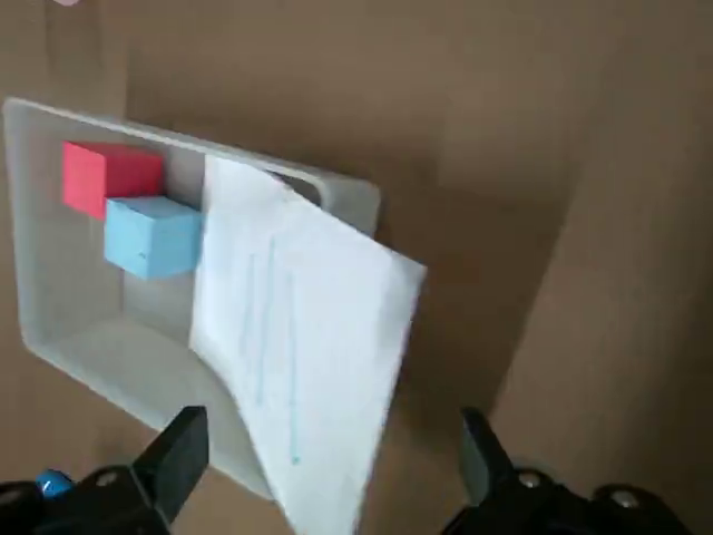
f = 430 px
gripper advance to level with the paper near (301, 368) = 11.4 cm
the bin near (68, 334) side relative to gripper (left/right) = left
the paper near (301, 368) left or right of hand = left
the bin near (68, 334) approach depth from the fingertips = 29.3 cm
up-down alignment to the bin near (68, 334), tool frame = down: 5.3 cm
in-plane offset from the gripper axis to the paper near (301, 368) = left: 3.0 cm, down: 2.4 cm
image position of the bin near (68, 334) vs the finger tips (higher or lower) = higher
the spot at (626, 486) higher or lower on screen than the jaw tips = lower
